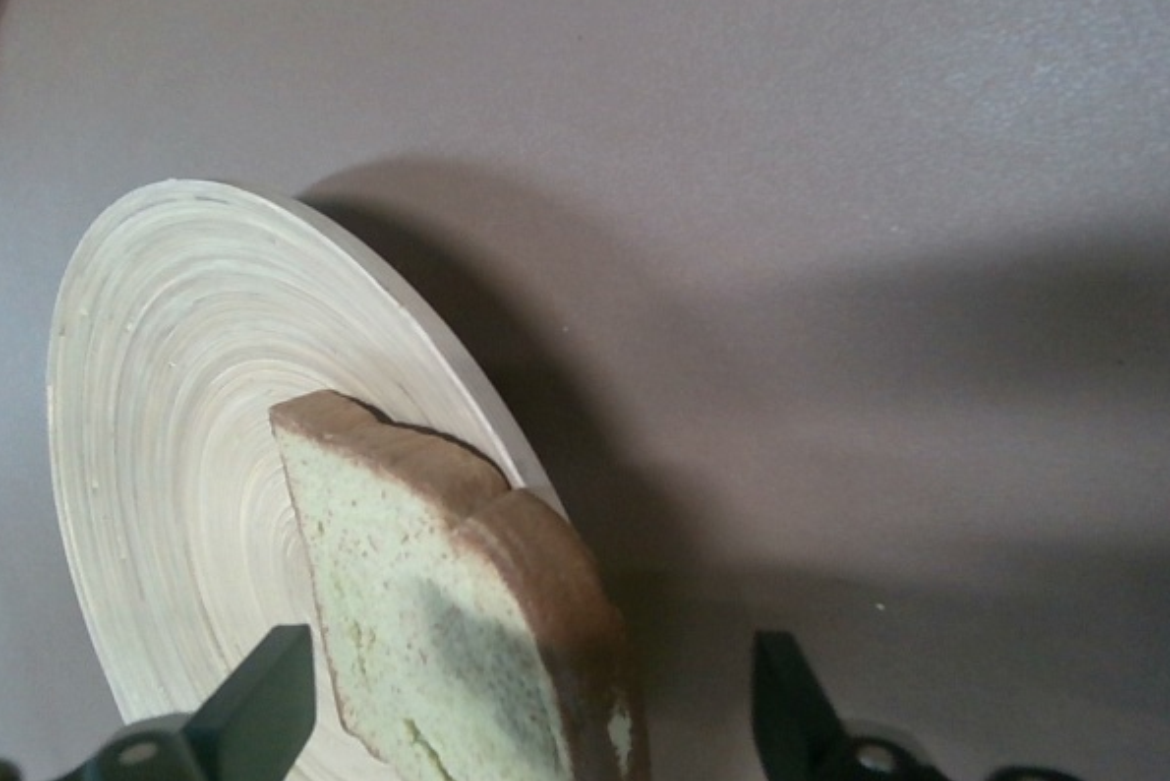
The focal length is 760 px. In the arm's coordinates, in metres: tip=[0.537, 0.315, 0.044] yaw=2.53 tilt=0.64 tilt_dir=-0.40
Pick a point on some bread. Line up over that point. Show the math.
Bread: pixel (478, 656)
Going straight down, the gripper lands at: (540, 652)
Offset right in the picture: about -0.012 m
Offset up in the picture: about -0.002 m
Picture right, in the arm's axes = (cos(yaw), sin(yaw)) = (cos(2.53), sin(2.53)) = (-0.819, 0.574)
Picture up, in the arm's axes = (-sin(yaw), cos(yaw)) = (-0.574, -0.819)
Move = offset right * picture right + offset up * picture up = -0.012 * (-0.819, 0.574) + (-0.002) * (-0.574, -0.819) = (0.011, -0.005) m
New position = tip + move = (0.537, 0.315) + (0.011, -0.005) = (0.548, 0.310) m
Distance to move = sqrt(0.011^2 + (-0.005)^2) = 0.012 m
Already lined up (within 0.02 m)? 0.012 < 0.02, so yes
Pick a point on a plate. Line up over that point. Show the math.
Plate: pixel (217, 301)
Going straight down, the gripper lands at: (540, 652)
Offset right in the picture: about -0.157 m
Offset up in the picture: about 0.061 m
Picture right, in the arm's axes = (cos(yaw), sin(yaw)) = (cos(2.53), sin(2.53)) = (-0.819, 0.574)
Picture up, in the arm's axes = (-sin(yaw), cos(yaw)) = (-0.574, -0.819)
Move = offset right * picture right + offset up * picture up = -0.157 * (-0.819, 0.574) + 0.061 * (-0.574, -0.819) = (0.094, -0.140) m
New position = tip + move = (0.537, 0.315) + (0.094, -0.140) = (0.631, 0.175) m
Distance to move = sqrt(0.094^2 + (-0.140)^2) = 0.169 m
Already lined up (within 0.02 m)? 0.169 >= 0.02, so no
